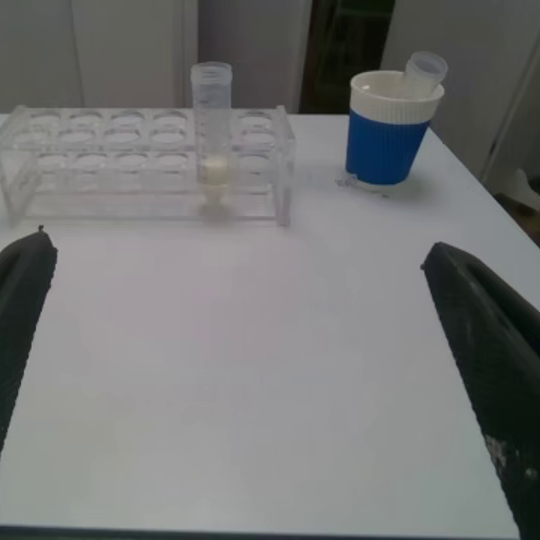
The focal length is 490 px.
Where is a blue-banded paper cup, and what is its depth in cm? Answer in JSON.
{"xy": [387, 119], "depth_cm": 40.7}
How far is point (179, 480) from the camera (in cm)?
24.2
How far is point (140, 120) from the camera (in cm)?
42.3
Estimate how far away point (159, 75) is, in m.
1.098
